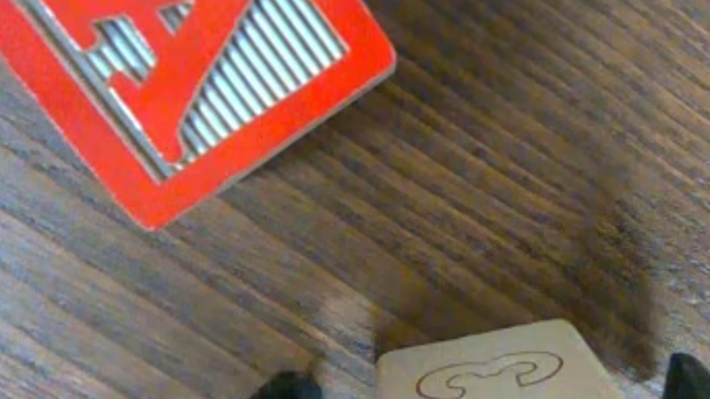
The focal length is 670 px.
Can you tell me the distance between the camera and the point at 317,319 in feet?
0.33

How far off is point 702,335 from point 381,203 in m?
0.05

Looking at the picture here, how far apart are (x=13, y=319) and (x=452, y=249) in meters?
0.06

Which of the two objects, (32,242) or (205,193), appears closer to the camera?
(205,193)

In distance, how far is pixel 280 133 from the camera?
6.6cm

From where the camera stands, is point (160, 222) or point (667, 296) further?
point (667, 296)

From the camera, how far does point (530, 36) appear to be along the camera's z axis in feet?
0.30

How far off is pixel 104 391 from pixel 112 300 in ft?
0.04

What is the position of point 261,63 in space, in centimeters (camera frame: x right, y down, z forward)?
(-0.9, -1.3, 6.6)

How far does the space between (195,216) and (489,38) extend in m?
0.05

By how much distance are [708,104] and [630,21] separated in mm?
17

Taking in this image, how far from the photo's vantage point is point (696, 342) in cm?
9.8

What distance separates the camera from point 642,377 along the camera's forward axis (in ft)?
0.33

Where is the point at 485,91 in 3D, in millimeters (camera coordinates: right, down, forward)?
(19, -15, 95)

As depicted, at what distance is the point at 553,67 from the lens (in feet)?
0.31

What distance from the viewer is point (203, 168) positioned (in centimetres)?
6.7

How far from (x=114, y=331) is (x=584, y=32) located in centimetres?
8.0

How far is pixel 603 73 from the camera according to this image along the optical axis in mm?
93

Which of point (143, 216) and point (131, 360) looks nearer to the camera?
point (143, 216)

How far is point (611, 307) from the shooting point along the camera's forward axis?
0.10 metres

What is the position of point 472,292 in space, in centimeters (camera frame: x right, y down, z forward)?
(1.8, 1.4, 9.9)
